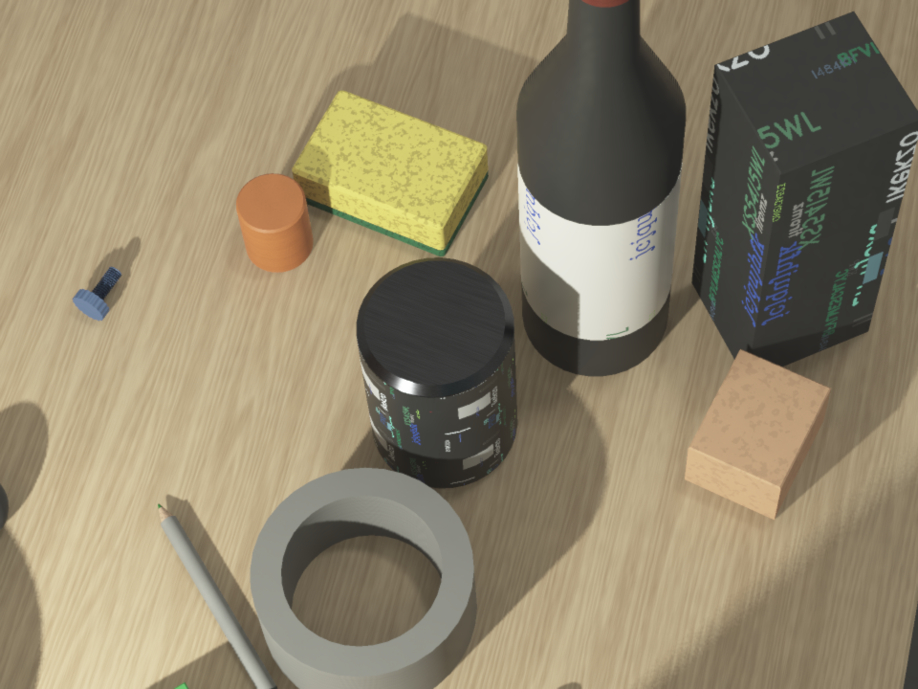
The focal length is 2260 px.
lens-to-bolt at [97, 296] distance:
1169mm
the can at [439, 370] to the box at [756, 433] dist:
167mm
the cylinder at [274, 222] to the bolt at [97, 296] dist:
101mm
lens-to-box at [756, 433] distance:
1096mm
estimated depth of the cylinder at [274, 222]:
1157mm
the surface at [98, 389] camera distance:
1164mm
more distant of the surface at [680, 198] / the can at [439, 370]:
the surface at [680, 198]
